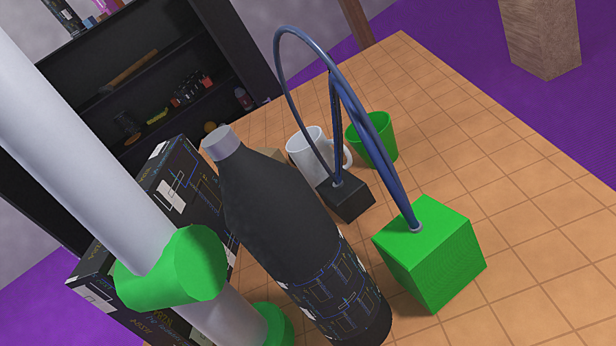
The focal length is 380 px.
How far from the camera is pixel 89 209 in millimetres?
352

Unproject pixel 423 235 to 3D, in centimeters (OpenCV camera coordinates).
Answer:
(12.8, 7.0, 42.4)

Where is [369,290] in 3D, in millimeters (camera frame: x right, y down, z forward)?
(69, 132, 429)

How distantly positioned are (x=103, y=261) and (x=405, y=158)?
0.500 m

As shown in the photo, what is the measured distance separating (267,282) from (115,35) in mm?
1642

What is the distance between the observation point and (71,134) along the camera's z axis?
335mm

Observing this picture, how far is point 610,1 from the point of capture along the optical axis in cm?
203.6

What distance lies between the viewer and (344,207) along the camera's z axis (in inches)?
24.16

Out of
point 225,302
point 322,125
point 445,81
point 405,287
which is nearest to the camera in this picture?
point 225,302

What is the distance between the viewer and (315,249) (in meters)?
0.361

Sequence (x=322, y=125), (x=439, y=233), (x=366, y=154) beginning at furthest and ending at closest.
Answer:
1. (x=322, y=125)
2. (x=366, y=154)
3. (x=439, y=233)

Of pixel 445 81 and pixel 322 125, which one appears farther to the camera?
pixel 322 125

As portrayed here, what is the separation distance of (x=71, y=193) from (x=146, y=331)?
0.910ft

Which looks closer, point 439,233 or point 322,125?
point 439,233

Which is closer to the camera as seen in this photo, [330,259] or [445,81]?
[330,259]

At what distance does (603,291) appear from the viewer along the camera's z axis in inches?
15.04

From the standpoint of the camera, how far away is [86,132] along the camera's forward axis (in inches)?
13.78

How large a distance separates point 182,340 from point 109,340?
175.9 cm

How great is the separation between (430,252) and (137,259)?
0.302 m

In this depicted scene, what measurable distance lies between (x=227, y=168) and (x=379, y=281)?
0.296m

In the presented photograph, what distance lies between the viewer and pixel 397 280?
1.640 feet

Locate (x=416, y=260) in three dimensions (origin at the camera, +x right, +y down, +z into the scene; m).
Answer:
(0.115, 0.093, 0.404)

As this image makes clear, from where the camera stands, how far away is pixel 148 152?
2.020 m
